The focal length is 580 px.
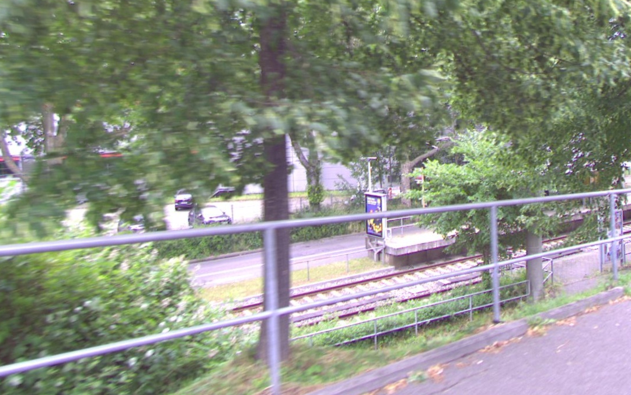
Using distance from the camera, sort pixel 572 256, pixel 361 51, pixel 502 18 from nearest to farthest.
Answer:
pixel 502 18 < pixel 361 51 < pixel 572 256

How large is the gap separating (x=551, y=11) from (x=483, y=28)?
1.42 m

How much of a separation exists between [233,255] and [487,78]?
2884 centimetres

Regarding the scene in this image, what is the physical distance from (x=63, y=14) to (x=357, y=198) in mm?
38506

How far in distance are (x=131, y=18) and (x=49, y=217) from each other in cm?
131

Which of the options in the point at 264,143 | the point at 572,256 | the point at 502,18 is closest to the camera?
the point at 264,143

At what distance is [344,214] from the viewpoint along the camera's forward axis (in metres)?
36.5

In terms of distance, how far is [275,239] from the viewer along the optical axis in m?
34.2

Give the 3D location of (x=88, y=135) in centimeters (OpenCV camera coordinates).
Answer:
(-121, -33, 315)

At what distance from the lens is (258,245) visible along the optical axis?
33.3 metres

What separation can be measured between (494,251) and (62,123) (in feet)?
56.4

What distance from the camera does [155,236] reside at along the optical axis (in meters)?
9.45

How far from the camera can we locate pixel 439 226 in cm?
2001

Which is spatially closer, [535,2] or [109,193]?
[109,193]

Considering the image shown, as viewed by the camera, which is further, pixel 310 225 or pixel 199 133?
pixel 310 225

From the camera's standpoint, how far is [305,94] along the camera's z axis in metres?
3.36

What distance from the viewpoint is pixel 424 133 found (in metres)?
5.54

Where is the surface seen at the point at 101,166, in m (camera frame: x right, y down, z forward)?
(-1.19, -0.17, 3.30)

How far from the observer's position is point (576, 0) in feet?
12.4

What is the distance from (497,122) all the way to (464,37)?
30.1 inches

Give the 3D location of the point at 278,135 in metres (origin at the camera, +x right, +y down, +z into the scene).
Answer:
(-0.18, -0.30, 2.91)

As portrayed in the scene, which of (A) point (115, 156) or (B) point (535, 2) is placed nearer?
(A) point (115, 156)

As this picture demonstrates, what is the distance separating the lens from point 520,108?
4.74 m
